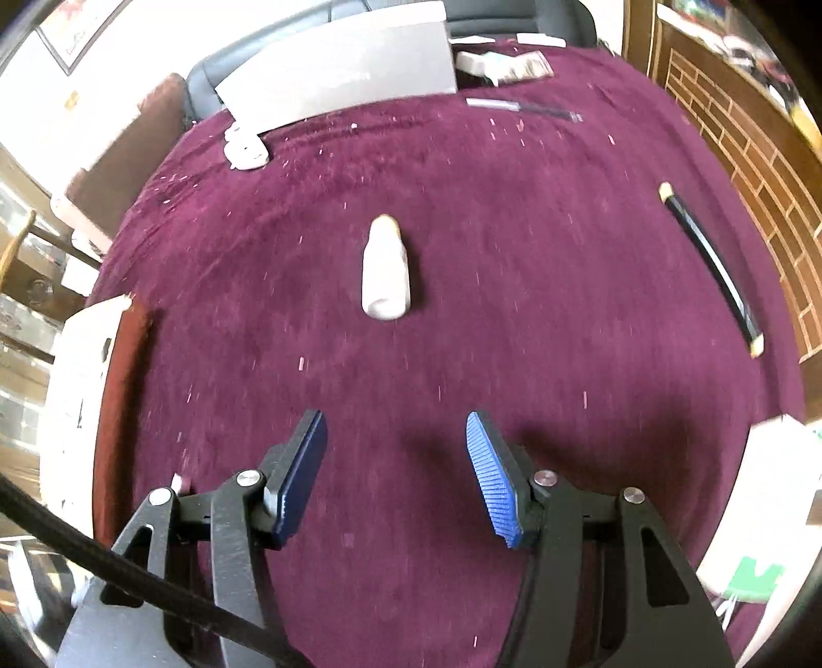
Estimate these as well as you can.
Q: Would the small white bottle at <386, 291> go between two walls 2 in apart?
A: yes
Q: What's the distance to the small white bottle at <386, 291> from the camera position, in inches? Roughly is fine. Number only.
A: 7
